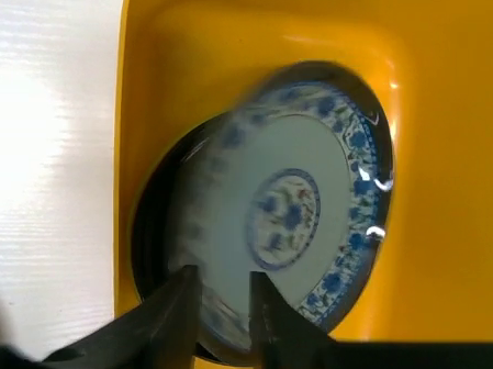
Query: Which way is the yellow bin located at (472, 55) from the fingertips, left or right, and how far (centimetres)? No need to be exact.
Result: 13 cm to the right
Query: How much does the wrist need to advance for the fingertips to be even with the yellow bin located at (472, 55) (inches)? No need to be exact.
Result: 5 in
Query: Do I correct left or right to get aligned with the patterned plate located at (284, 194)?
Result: right
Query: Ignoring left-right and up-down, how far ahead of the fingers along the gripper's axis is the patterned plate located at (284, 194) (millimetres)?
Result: 66 mm
